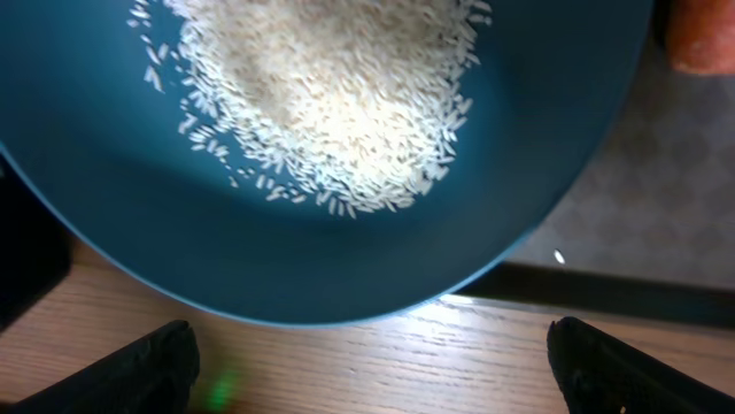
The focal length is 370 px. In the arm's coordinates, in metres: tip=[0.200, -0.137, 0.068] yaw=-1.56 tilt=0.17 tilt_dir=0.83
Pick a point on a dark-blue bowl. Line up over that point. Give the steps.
Dark-blue bowl: pixel (273, 265)
Going straight down, the gripper lands at: (384, 248)
Error right in the image ≈ -0.046 m
Error up in the image ≈ -0.012 m
Image right, in the arm's axes = (cos(yaw), sin(yaw)) = (cos(-1.56), sin(-1.56)) = (0.011, -1.000)
Image up, in the arm's axes = (-sin(yaw), cos(yaw)) = (1.000, 0.011)
Move = error right × image right + error up × image up = -0.046 × (0.011, -1.000) + (-0.012) × (1.000, 0.011) = (-0.013, 0.046) m
New position = tip + move = (0.200, -0.137) + (-0.013, 0.046) = (0.187, -0.091) m
Distance to move = √((-0.013)² + 0.046²) = 0.048 m
Lined up before the move (within 0.02 m)? 0.048 ≥ 0.02, so no
